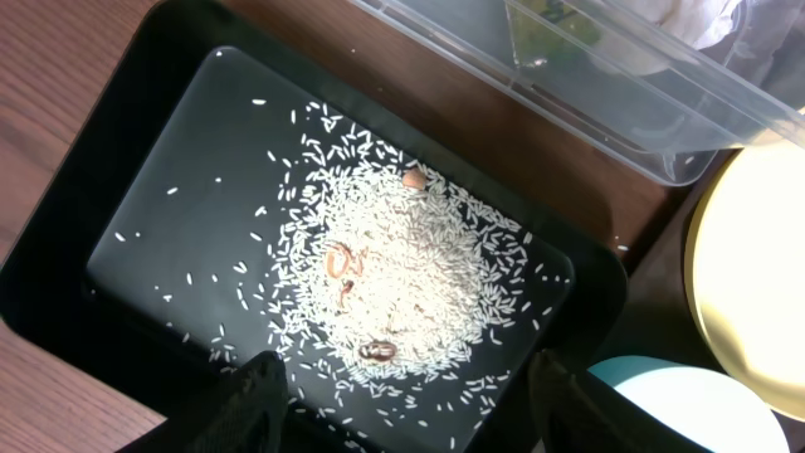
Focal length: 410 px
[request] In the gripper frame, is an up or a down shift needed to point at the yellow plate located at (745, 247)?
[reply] down
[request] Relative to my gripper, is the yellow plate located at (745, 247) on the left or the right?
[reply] right
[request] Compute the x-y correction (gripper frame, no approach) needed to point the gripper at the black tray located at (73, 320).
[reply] left 17.9 cm, then down 6.9 cm
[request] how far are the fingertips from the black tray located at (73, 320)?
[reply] about 21.7 cm
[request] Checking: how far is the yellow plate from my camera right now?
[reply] about 24.0 cm
